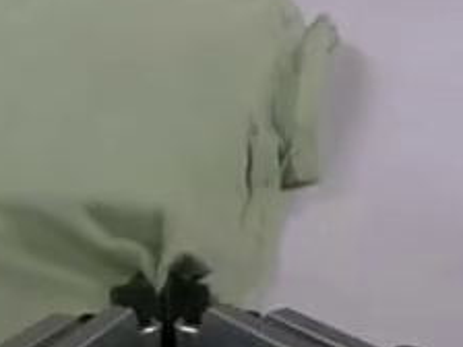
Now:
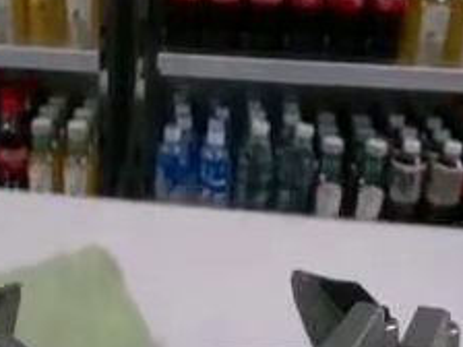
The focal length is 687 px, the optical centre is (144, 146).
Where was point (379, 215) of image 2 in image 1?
hidden
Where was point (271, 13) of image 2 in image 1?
out of view
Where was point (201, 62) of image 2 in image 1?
out of view
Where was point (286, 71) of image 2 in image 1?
out of view
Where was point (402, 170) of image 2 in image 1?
out of view
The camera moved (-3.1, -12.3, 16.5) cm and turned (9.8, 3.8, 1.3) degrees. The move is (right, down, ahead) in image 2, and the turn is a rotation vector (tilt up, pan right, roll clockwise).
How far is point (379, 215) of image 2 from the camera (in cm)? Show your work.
In image 1: hidden, so can't triangulate
Depth by eye: about 132.0 cm
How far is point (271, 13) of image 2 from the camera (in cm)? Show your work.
In image 1: out of view, so can't triangulate
Depth by eye: about 122.7 cm
